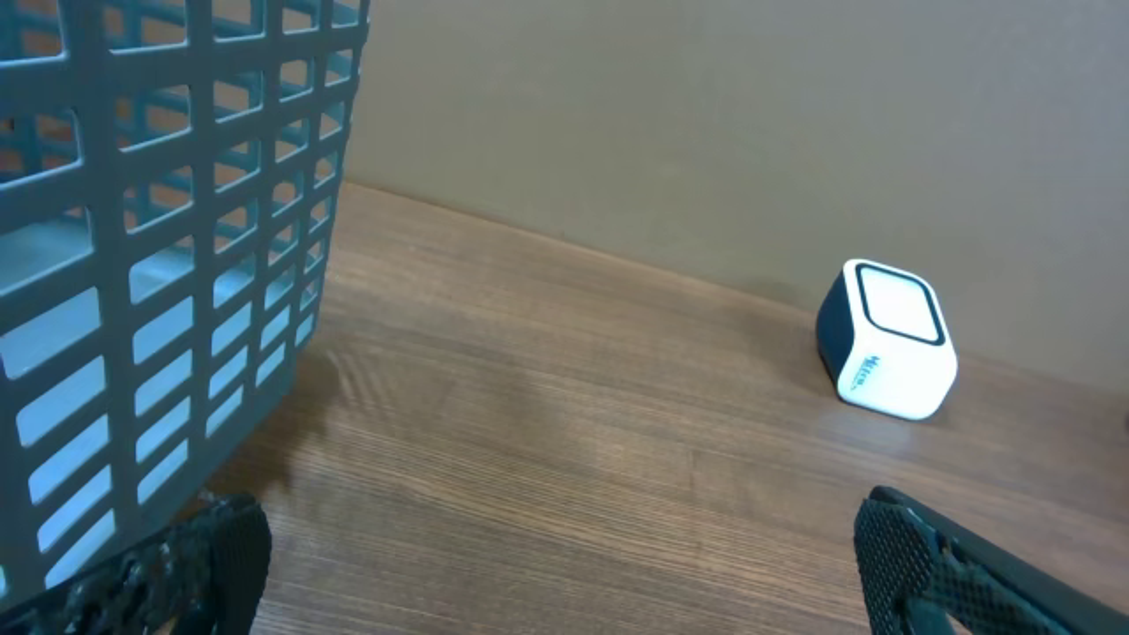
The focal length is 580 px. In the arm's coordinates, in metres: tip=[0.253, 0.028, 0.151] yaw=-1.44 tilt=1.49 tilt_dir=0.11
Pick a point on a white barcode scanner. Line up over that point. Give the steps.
White barcode scanner: at (888, 351)
Going straight down, the gripper lands: below the image
Offset right in the image: about 0.293 m
Offset up in the image: about 0.313 m
Image right, in the arm's axes = (cos(yaw), sin(yaw)) = (cos(-1.44), sin(-1.44)) = (0.130, -0.991)
Image up, in the arm's axes = (-sin(yaw), cos(yaw)) = (0.991, 0.130)
Move = offset right * image right + offset up * image up = 0.293 * (0.130, -0.991) + 0.313 * (0.991, 0.130) = (0.348, -0.250) m
New position = tip + move = (0.253, 0.028) + (0.348, -0.250) = (0.601, -0.222) m
Distance to move = sqrt(0.348^2 + (-0.250)^2) = 0.428 m
Lined up already (within 0.02 m)? 0.428 >= 0.02, so no
